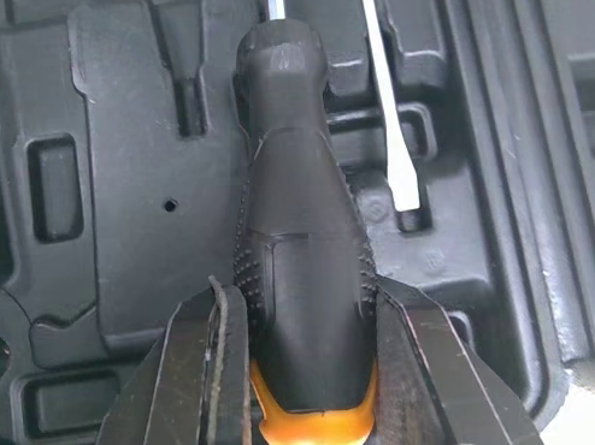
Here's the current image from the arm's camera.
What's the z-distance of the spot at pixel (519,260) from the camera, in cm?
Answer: 11.5 centimeters.
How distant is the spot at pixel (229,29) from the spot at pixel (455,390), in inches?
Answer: 4.2 inches.
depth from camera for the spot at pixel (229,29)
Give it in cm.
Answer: 12.8 centimeters.
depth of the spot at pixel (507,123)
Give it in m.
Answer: 0.119 meters.
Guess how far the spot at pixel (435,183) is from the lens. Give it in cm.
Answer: 12.4 centimeters.
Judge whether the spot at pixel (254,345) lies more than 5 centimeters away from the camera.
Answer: Yes.
